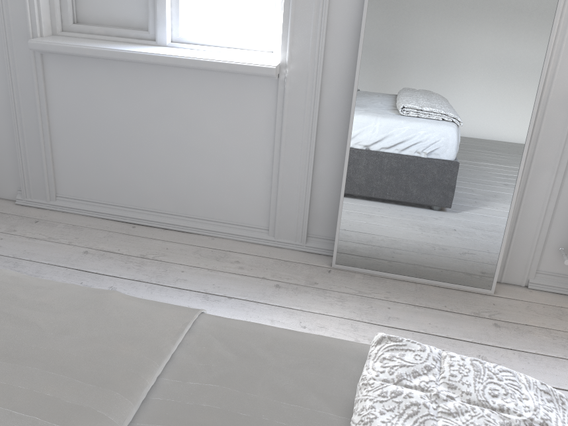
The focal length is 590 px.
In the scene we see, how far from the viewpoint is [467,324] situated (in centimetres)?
222

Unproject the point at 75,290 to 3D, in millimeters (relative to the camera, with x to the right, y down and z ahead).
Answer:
(-465, 173, 1296)

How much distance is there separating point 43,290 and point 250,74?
136cm

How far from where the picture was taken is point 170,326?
1.19 m

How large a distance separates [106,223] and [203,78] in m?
0.85

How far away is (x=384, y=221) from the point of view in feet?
7.93

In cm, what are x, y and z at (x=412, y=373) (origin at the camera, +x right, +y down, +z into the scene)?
(23, 28, 104)

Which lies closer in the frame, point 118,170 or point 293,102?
point 293,102

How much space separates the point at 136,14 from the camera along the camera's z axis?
255 centimetres

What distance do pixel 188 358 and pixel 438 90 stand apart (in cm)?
151

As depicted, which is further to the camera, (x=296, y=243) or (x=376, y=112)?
(x=296, y=243)

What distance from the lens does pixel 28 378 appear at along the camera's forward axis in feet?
3.15

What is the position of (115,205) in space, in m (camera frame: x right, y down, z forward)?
(-0.81, -0.04, 2.79)

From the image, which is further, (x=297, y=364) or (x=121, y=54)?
(x=121, y=54)

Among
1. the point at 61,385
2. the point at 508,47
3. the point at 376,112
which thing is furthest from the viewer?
the point at 376,112

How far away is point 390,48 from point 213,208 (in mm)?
1062

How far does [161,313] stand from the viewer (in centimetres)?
123

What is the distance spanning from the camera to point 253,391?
105 centimetres

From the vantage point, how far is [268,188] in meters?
2.59

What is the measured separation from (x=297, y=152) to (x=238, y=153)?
268 mm

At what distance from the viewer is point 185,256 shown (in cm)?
253

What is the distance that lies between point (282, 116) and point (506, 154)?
883 millimetres

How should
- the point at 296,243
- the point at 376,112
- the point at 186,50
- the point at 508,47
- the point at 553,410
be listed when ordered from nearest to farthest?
1. the point at 553,410
2. the point at 508,47
3. the point at 376,112
4. the point at 186,50
5. the point at 296,243
